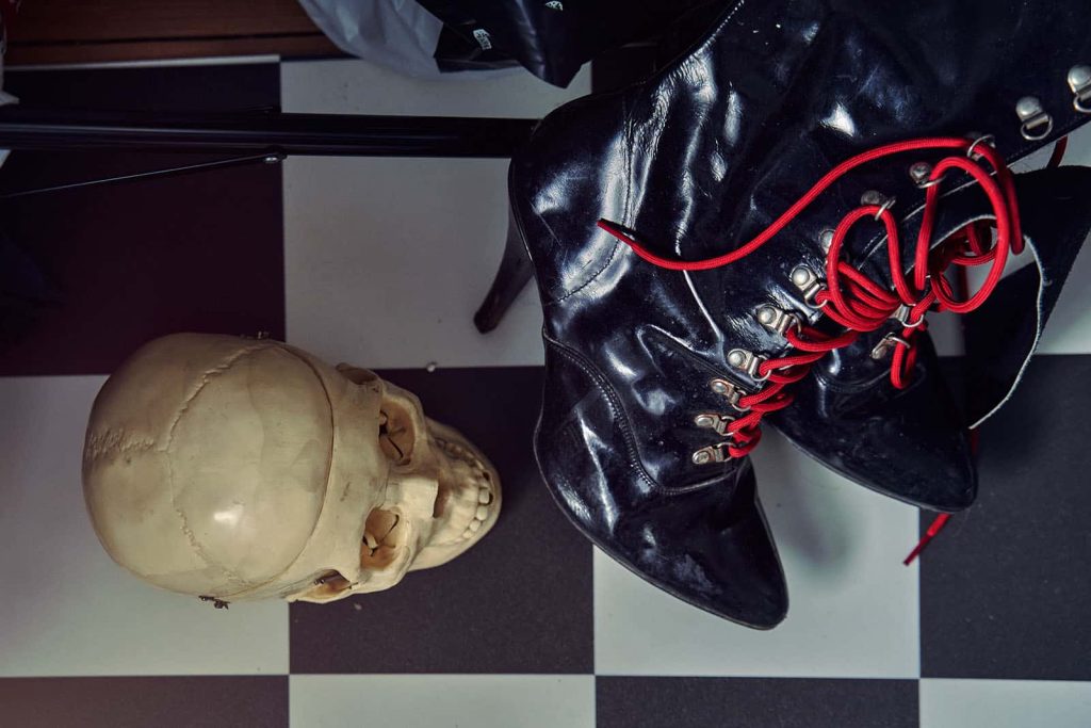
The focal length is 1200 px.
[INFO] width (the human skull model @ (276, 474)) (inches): 4.7
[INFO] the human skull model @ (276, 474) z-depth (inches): 22.2
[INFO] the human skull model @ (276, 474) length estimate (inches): 7.9
